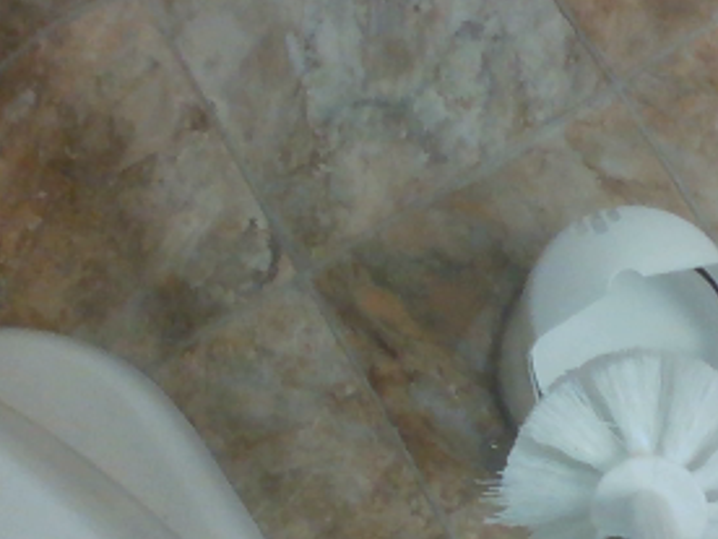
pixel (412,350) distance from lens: 819 millimetres
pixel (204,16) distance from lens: 885 millimetres
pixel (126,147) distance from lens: 874 millimetres
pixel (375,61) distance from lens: 861 millimetres
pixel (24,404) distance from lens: 828 millimetres
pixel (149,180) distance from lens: 867 millimetres
